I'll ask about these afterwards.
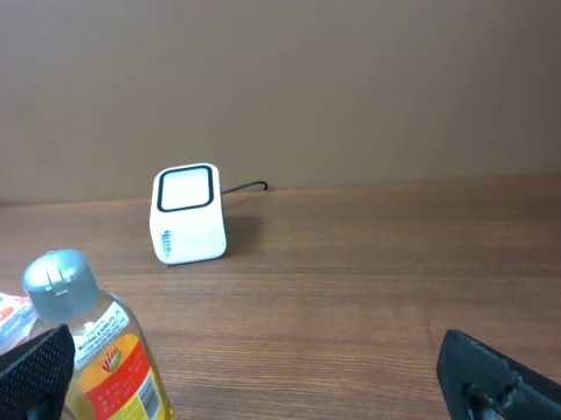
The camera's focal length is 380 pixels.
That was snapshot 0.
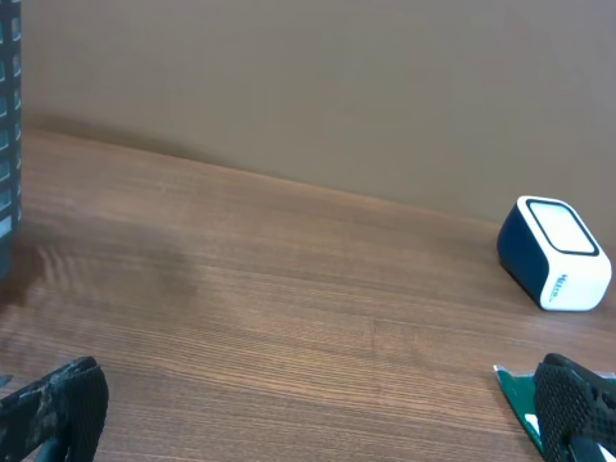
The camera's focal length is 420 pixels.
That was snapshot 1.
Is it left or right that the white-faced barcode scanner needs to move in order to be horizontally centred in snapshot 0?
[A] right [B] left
A
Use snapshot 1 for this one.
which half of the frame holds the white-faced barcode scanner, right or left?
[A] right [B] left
A
